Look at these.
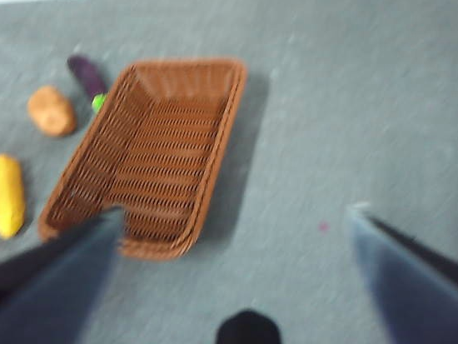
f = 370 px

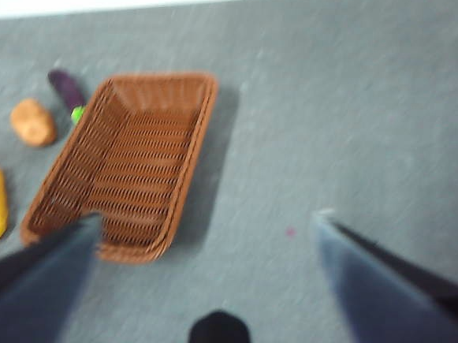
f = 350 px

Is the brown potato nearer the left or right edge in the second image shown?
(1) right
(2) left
2
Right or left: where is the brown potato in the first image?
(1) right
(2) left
2
